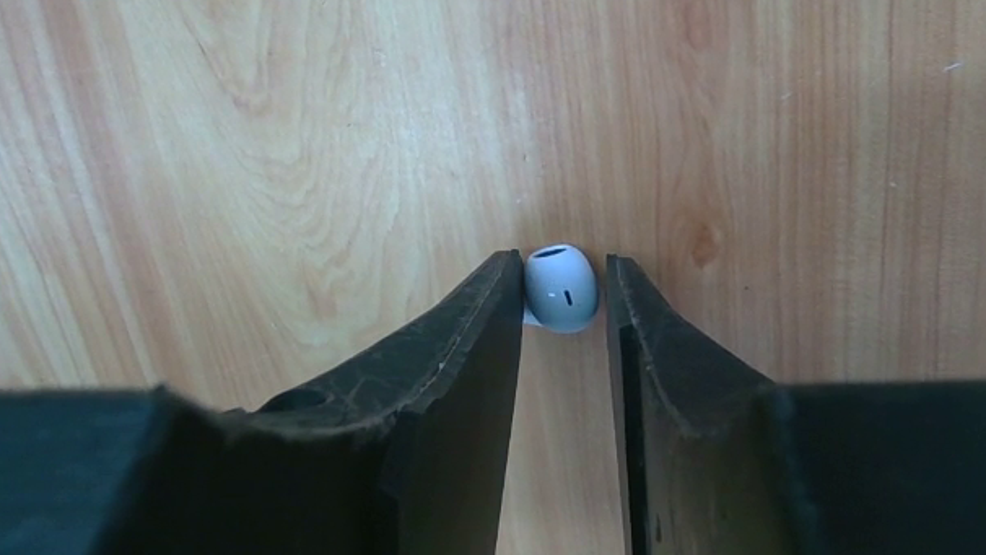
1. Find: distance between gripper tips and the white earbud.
Approximately 0.5 cm.
